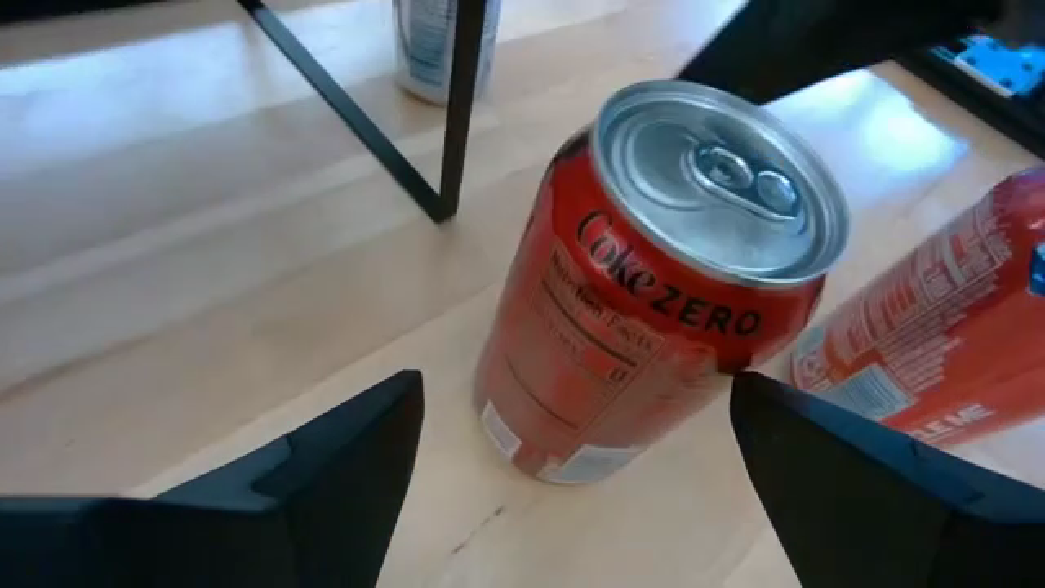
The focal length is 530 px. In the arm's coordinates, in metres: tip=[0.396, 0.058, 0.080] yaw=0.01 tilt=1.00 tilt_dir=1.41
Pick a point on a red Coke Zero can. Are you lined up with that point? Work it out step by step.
Red Coke Zero can: at (655, 280)
Where the gripper would land, going straight down: (576, 391)
Gap right in the image: about 0.004 m
Gap up in the image: about 0.006 m
Image right, in the arm's axes = (cos(yaw), sin(yaw)) = (cos(0.01), sin(0.01)) = (1.000, 0.010)
Image up, in the arm's axes = (-sin(yaw), cos(yaw)) = (-0.010, 1.000)
Move = gap right * image right + gap up * image up = 0.004 * (1.000, 0.010) + 0.006 * (-0.010, 1.000) = (0.004, 0.006) m
Target = tip + move = (0.396, 0.058) + (0.004, 0.006) = (0.400, 0.064) m
Length of the move = sqrt(0.004^2 + 0.006^2) = 0.007 m
Lined up (within 0.02 m)? 0.007 < 0.02, so yes
